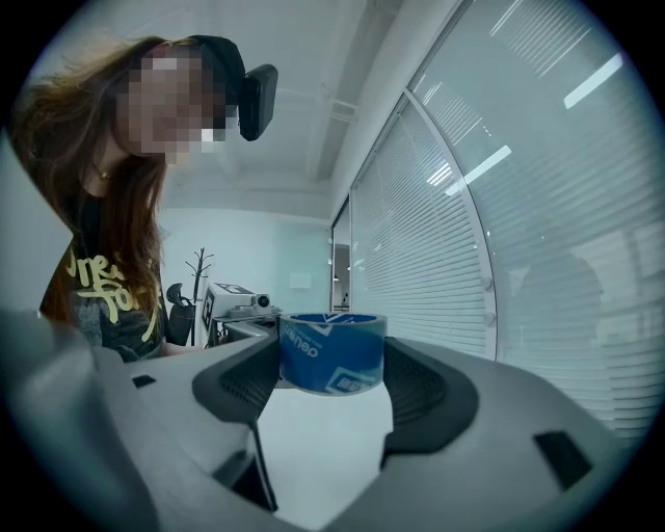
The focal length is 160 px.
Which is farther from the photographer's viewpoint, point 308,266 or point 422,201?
point 308,266

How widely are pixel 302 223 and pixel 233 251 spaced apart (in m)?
1.088

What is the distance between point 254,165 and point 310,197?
47.27 inches

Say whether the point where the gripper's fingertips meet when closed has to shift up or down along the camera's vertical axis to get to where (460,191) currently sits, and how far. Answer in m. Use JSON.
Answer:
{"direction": "up", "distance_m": 0.298}

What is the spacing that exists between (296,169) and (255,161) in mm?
748

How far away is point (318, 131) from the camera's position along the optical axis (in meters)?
1.737

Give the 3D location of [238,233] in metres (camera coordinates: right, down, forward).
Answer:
(-1.382, -0.438, 2.023)

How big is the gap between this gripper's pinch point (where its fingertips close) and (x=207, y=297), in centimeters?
19.7

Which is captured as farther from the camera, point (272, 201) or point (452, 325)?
point (272, 201)

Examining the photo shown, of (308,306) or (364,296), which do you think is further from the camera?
(308,306)

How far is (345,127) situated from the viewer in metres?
1.795

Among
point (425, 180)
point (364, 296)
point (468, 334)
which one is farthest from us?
point (364, 296)

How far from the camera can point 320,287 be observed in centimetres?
215.3

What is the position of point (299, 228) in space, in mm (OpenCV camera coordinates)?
(-523, -535, 2285)

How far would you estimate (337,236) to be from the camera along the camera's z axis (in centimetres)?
240.8

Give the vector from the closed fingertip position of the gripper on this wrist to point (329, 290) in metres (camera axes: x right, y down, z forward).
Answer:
(-0.059, 0.324, 2.071)

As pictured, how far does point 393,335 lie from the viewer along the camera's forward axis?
728mm

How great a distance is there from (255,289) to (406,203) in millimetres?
1962

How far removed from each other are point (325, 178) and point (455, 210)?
8.976 ft

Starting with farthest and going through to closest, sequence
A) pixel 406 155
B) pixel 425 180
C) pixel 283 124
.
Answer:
pixel 283 124
pixel 406 155
pixel 425 180

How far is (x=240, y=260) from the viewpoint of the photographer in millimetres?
1952

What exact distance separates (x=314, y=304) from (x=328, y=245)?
2.925 feet

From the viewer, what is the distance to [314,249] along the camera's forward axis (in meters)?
2.254

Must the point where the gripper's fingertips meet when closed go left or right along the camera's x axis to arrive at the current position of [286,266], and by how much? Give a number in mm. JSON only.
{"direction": "left", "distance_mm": 658}

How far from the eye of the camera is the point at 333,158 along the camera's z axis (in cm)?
232.6

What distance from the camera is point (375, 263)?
1.000 meters

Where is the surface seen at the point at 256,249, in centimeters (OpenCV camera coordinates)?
(-109.3, -19.2, 204.1)
